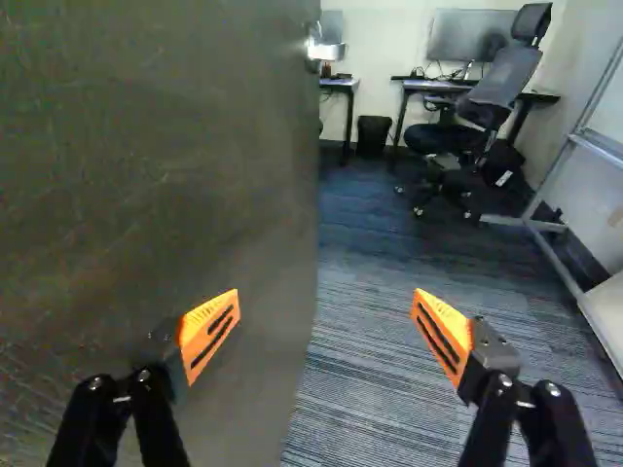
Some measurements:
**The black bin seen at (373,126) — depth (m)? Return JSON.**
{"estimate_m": 2.47}

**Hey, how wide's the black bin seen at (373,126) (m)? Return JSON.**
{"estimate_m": 0.31}

